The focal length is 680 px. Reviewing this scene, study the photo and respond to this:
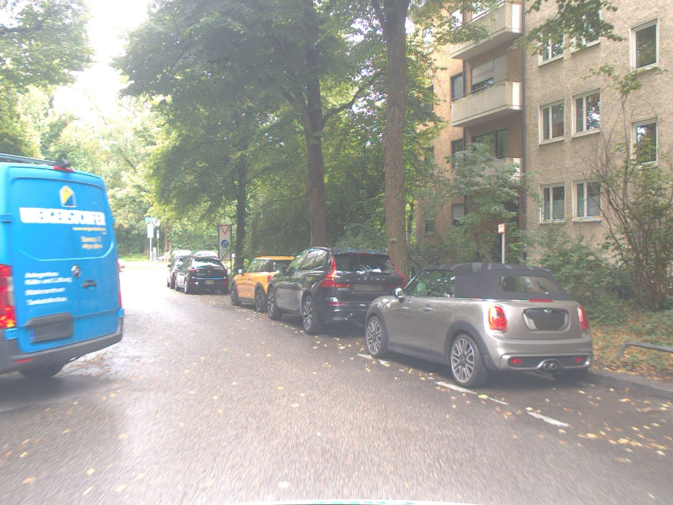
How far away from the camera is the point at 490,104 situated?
2689 centimetres

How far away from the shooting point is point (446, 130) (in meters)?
31.6

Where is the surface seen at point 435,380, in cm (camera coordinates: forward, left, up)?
(842, -123, -150)

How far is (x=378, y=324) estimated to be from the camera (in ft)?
34.0

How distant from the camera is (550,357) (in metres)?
7.92

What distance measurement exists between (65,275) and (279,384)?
2664mm

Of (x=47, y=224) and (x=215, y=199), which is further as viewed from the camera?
(x=215, y=199)

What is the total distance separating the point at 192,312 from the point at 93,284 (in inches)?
402

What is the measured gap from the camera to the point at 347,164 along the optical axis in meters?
27.5

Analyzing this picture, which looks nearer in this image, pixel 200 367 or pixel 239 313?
pixel 200 367

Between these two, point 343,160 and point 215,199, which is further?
point 215,199

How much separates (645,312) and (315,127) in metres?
12.7

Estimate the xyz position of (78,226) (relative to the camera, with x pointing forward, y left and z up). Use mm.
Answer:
(7044, 2689, 256)

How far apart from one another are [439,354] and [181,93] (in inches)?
613

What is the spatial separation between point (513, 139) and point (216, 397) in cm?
2210

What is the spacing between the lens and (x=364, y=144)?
95.5ft

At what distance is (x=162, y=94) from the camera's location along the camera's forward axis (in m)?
21.5

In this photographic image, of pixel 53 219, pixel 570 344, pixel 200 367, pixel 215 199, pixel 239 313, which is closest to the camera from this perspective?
pixel 53 219

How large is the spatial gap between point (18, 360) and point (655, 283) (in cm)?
1250

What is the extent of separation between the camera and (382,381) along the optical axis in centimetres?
831

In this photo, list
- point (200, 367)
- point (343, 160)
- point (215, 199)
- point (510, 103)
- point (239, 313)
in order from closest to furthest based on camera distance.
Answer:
point (200, 367)
point (239, 313)
point (510, 103)
point (343, 160)
point (215, 199)

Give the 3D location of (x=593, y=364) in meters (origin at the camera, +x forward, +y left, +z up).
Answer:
(8.27, -3.11, -1.29)

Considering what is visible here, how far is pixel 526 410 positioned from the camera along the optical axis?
677 centimetres
